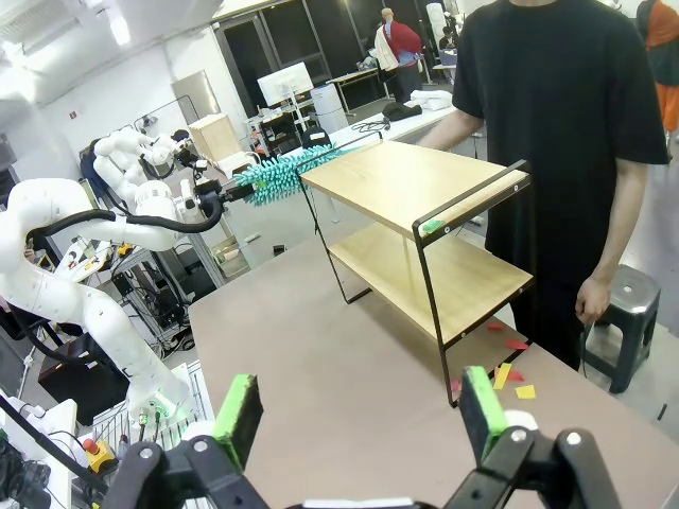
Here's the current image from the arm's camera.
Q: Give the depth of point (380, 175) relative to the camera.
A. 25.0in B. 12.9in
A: A. 25.0in
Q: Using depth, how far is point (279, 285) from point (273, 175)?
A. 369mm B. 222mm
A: A. 369mm
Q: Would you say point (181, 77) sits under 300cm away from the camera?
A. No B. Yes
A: A. No
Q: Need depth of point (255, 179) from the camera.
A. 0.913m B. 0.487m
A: A. 0.913m
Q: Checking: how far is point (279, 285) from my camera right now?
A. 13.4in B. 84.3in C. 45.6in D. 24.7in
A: C. 45.6in
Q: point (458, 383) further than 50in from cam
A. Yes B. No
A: B. No
